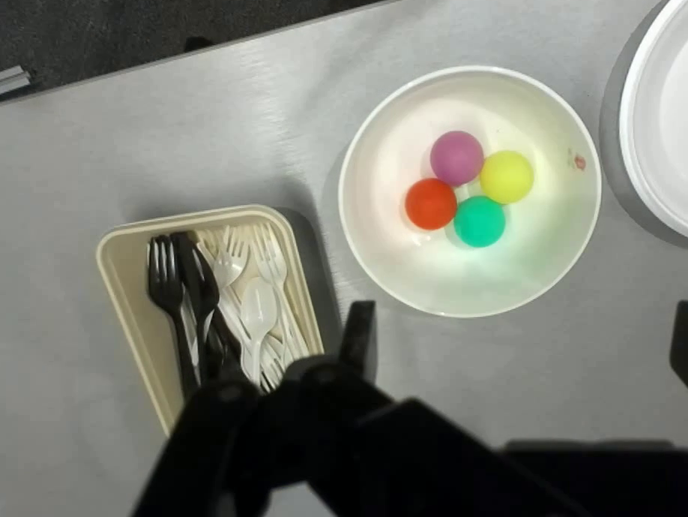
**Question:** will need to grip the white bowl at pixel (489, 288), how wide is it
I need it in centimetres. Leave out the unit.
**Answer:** 18.1

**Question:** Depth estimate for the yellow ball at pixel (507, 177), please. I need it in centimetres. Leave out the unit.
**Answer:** 39.9

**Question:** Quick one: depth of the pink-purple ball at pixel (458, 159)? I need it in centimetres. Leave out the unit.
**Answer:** 40.3

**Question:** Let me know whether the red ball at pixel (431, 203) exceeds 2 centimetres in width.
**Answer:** yes

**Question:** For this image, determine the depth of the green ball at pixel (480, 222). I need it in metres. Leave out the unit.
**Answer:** 0.423

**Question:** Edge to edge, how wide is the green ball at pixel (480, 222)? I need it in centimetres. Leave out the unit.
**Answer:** 4.1

